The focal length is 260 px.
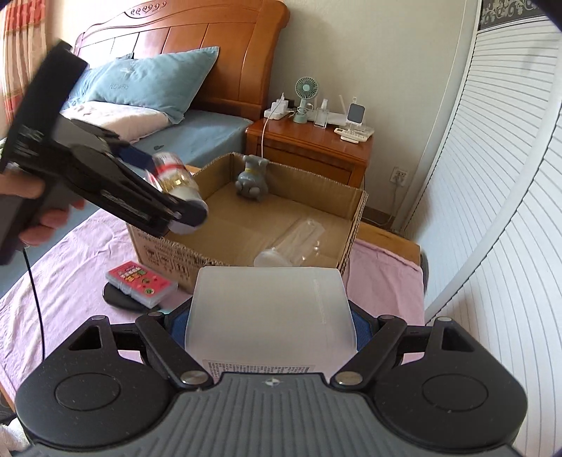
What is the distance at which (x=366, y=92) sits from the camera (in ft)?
3.347

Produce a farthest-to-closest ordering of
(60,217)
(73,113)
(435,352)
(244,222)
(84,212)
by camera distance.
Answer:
(73,113) > (84,212) > (244,222) > (60,217) > (435,352)

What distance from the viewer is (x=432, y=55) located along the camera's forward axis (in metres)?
0.779

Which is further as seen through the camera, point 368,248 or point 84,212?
point 84,212

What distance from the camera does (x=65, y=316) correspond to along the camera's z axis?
0.252m

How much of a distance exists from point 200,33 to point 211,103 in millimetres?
399

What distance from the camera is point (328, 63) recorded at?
99.2 cm

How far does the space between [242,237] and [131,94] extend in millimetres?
1019

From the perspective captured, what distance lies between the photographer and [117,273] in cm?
28.8

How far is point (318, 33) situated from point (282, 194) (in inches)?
39.37

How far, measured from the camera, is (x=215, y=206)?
0.425 metres

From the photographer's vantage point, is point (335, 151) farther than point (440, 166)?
No

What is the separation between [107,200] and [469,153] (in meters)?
0.983

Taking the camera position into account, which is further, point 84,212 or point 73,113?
point 73,113

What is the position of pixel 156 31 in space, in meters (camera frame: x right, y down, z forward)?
(-0.646, -1.168, 0.995)

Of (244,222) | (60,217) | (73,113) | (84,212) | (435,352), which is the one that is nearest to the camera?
(435,352)

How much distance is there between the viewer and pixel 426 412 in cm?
4.0

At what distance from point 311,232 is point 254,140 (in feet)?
2.456

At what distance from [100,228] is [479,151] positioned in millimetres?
1001

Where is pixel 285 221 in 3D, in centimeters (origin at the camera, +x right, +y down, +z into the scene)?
(2.0, -3.1, 41.8)

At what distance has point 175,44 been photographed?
100.0cm

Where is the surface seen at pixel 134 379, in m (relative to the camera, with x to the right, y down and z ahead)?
(-0.034, 0.034, 0.051)

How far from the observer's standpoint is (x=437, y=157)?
100.1cm
